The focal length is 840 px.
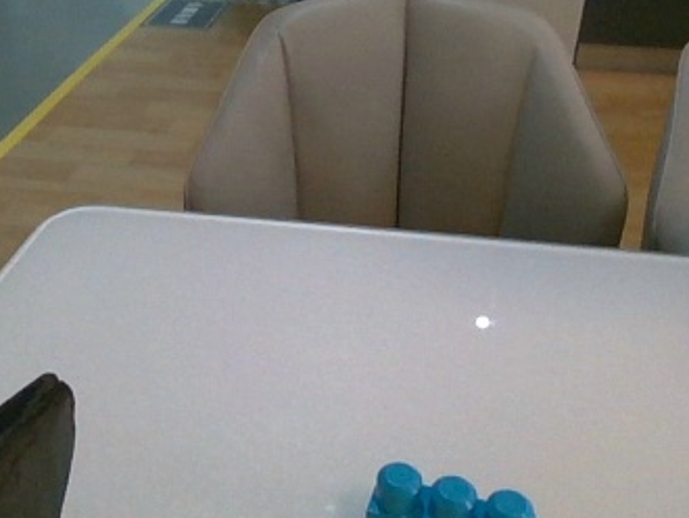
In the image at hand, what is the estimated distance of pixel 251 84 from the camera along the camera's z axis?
2.811 ft

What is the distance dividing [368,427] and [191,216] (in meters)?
0.363

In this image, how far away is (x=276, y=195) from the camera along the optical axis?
35.05 inches

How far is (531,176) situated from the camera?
872 mm

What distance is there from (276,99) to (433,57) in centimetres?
16.8

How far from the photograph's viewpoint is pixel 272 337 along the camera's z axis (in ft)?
2.287

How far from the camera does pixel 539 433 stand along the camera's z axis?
603mm

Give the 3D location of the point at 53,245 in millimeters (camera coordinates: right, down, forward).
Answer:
(-284, -13, 809)

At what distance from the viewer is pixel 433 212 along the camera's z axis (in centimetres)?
91.0

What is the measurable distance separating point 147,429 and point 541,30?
0.555 m

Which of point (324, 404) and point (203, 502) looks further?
point (324, 404)

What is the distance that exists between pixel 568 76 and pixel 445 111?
12.9cm

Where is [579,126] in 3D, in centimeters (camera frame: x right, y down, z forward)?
(23.8, -13.5, 84.4)

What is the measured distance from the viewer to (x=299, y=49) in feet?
2.792

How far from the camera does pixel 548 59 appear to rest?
844mm

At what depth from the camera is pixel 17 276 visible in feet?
2.485

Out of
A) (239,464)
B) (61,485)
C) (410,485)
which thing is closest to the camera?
(61,485)

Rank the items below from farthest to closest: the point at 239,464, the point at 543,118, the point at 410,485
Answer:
1. the point at 543,118
2. the point at 239,464
3. the point at 410,485

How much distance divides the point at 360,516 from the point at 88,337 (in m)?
0.287

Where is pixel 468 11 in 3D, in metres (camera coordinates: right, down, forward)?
(0.127, -0.253, 0.847)

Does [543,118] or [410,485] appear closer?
[410,485]

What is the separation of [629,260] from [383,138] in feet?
0.914

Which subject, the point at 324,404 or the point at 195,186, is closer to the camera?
the point at 324,404
